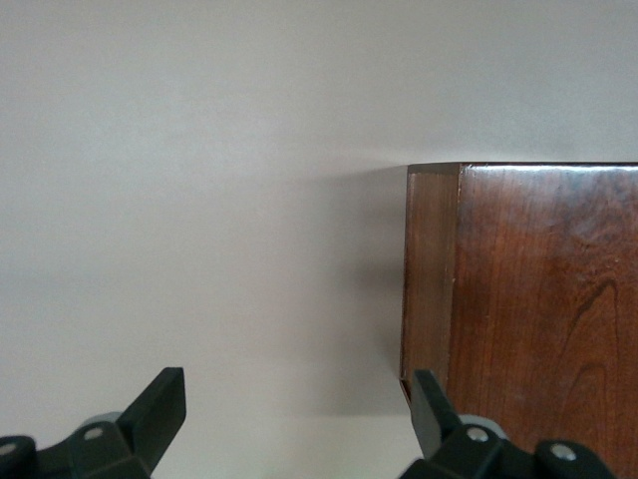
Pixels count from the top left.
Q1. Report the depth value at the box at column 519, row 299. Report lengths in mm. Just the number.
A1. 382

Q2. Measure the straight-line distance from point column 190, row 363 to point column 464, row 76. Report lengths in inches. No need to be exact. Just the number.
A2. 24

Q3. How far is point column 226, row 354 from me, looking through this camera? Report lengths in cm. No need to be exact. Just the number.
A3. 61

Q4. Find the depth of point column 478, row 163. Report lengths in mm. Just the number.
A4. 363

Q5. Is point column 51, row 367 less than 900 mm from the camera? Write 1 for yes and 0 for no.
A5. 1

